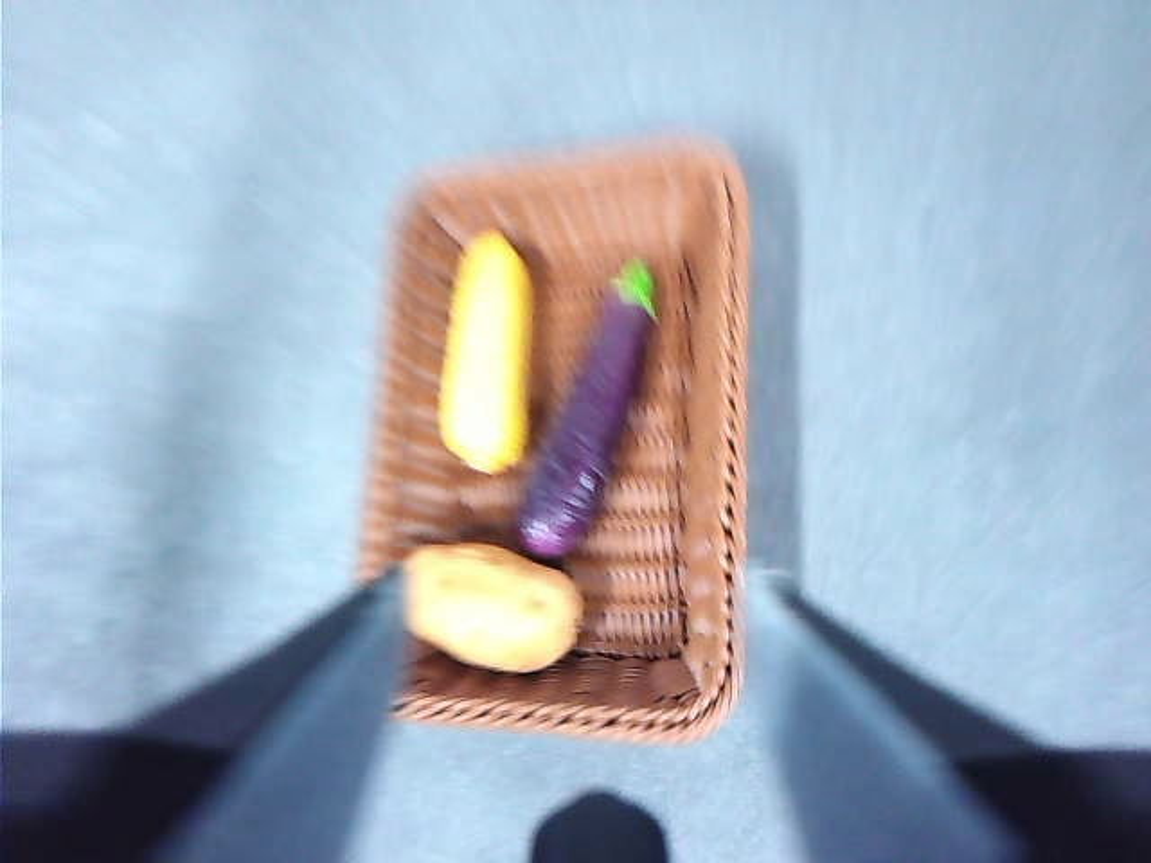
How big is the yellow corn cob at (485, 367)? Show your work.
True size ~ 13.8 cm
Opposite edges: (482, 470), (489, 232)
Size in the image = sqrt((489 - 482)**2 + (470 - 232)**2) = 238 px
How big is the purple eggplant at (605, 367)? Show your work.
True size ~ 17.3 cm
Opposite edges: (542, 557), (641, 262)
Size in the image = sqrt((641 - 542)**2 + (557 - 262)**2) = 311 px
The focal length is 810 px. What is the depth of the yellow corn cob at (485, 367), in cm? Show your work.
Distance = focal length * true size / size in the image = 810 * 13.8 / 238 = 47.0 cm
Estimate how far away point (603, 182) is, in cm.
42.8
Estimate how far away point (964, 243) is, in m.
0.441
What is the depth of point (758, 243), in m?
0.466
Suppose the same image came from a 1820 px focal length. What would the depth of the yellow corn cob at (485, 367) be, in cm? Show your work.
Distance = focal length * true size / size in the image = 1820 * 13.8 / 238 = 105.5 cm
